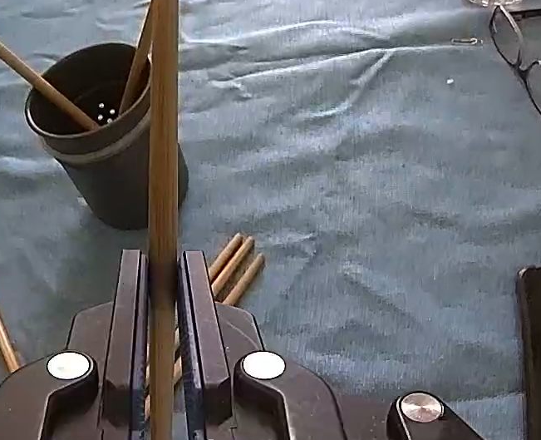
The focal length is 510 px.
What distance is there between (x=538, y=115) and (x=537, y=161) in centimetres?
4.5

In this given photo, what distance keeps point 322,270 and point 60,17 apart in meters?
0.433

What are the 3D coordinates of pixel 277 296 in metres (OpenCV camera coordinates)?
(0.005, 0.045, 0.299)

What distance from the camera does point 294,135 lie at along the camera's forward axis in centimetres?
36.6

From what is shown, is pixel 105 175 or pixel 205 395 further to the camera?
pixel 105 175

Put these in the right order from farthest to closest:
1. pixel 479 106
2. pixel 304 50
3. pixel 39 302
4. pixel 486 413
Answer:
pixel 304 50
pixel 479 106
pixel 39 302
pixel 486 413

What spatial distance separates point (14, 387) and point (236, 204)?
10.74 inches

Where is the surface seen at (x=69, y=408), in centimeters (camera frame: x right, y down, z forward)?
(-3.0, 3.1, 7.3)

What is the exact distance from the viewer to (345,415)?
7.9 centimetres

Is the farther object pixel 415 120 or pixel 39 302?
pixel 415 120

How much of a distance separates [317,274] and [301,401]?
0.228 meters

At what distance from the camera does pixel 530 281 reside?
0.267 metres

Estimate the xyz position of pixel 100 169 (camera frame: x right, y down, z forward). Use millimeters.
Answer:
(-98, -28, 281)

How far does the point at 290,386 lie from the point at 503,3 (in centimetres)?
45.4

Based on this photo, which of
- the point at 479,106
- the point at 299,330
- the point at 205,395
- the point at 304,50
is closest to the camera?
the point at 205,395

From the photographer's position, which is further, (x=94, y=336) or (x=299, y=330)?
(x=299, y=330)

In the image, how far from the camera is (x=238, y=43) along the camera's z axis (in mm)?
432

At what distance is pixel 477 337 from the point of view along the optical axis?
0.265m

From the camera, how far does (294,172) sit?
0.347 meters

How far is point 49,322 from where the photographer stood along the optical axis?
303 millimetres

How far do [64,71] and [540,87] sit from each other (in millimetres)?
348

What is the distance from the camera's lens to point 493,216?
30.5cm

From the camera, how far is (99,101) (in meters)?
0.312
